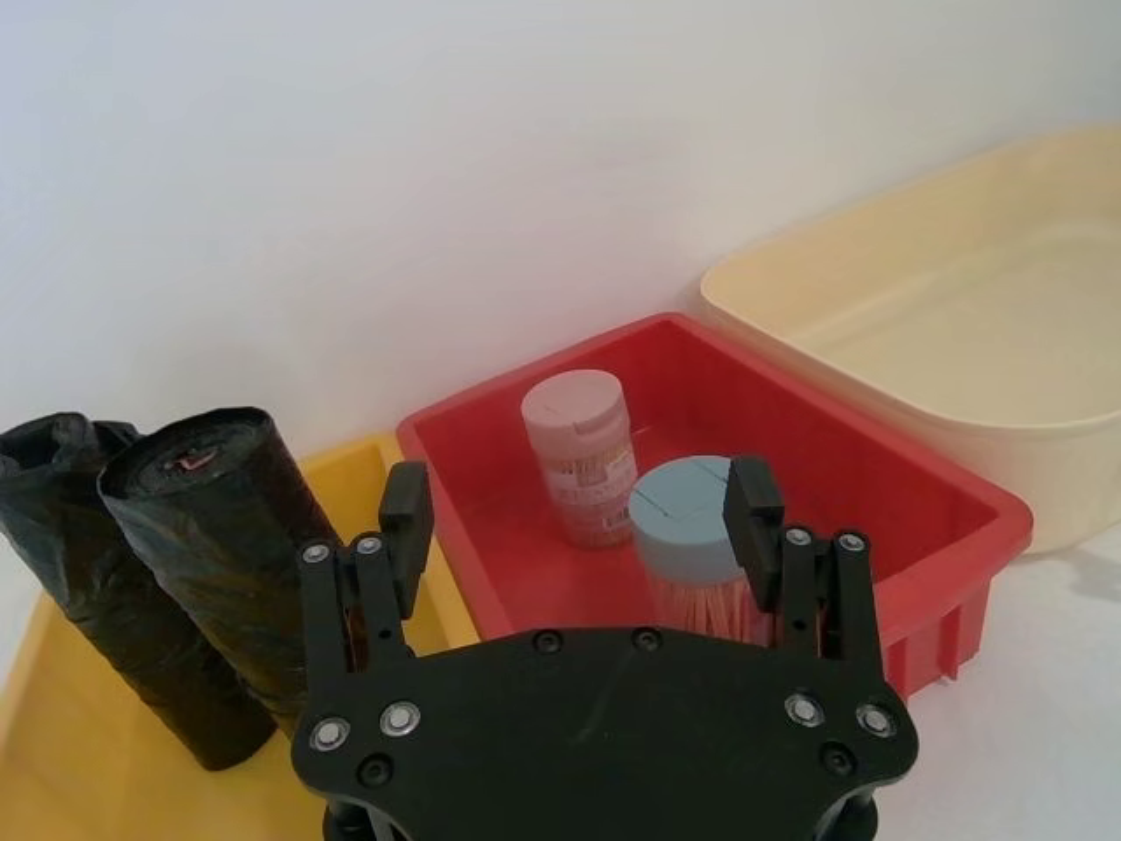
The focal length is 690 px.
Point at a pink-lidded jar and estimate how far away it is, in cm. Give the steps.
Location: (573, 412)
Edges: (564, 372), (608, 545)
Size in pixels = √((608 − 564)² + (545 − 372)²) = 179 px
Real size ≈ 9.4 cm
Depth = focal length × real size / size in pixels = 690 × 9.4 / 179 = 36.2 cm
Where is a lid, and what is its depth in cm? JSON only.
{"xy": [683, 542], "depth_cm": 24.3}
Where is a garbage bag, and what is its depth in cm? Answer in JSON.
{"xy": [56, 524], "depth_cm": 22.9}
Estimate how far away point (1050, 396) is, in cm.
39.1
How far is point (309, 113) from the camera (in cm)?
32.1
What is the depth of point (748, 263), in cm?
46.7
